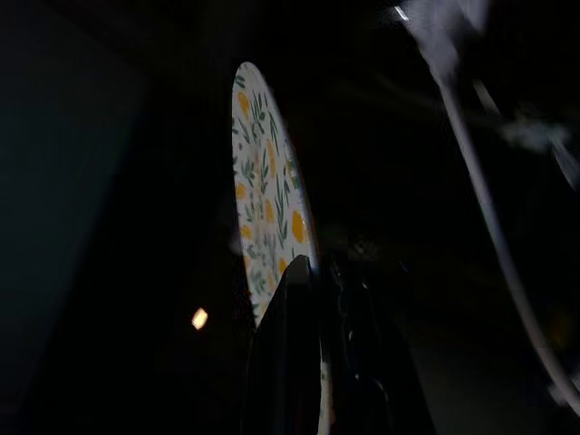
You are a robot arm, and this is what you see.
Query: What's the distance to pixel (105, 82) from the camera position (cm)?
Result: 86.6 cm
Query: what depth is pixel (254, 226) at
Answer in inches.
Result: 8.5 in
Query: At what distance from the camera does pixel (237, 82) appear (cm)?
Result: 18.8 cm
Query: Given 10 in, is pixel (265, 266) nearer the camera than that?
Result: Yes
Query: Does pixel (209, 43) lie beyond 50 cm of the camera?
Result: Yes
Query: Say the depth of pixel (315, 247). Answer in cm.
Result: 10.3 cm
